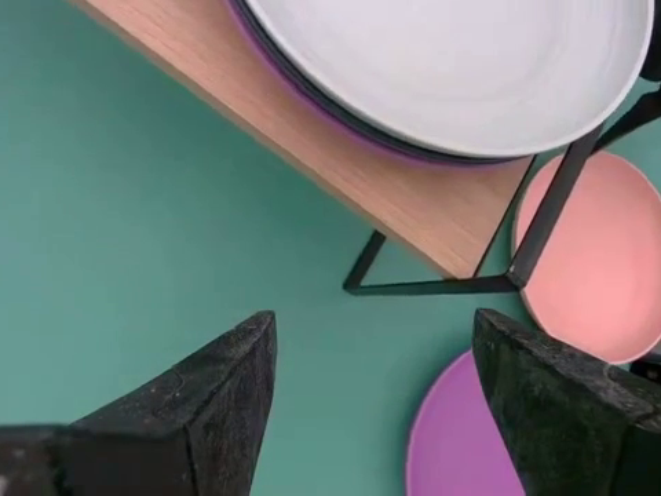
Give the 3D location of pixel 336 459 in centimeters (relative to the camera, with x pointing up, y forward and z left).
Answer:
(-15.4, 32.3, -0.5)

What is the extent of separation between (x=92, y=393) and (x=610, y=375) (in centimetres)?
30.0

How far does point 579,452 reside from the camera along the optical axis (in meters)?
0.068

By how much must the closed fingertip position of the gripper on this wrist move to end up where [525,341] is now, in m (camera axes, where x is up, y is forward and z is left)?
(0.002, -0.025, -0.024)

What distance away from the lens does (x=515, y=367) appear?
0.283ft

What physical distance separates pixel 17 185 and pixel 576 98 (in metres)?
0.322

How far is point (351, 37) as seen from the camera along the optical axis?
0.191 metres

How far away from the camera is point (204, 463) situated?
64mm

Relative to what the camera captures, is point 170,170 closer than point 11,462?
No

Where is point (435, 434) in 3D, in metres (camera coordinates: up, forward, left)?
(-0.144, 0.340, -0.081)

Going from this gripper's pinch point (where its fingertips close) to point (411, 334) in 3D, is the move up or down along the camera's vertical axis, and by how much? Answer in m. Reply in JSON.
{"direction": "down", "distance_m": 0.048}

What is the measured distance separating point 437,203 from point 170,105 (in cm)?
21.6

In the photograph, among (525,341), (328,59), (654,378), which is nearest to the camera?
(525,341)

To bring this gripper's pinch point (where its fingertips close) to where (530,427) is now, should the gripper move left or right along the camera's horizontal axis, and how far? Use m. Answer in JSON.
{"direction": "right", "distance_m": 0.024}

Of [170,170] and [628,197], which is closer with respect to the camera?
[170,170]

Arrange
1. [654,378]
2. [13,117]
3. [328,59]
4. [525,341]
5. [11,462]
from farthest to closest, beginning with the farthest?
[654,378] > [13,117] > [328,59] > [525,341] > [11,462]

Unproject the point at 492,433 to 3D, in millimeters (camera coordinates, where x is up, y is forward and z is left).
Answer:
(-149, 352, -130)

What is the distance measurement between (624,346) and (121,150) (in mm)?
450

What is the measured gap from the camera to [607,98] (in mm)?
183

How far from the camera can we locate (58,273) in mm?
288

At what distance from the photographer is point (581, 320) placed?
0.395 meters

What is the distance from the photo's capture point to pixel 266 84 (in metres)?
0.189

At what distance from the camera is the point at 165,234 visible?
30.9 cm

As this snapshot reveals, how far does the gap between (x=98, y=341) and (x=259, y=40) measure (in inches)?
8.77

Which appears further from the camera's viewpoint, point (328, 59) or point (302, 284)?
point (302, 284)

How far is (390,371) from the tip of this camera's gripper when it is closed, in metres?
0.249

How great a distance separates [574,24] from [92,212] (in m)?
0.300
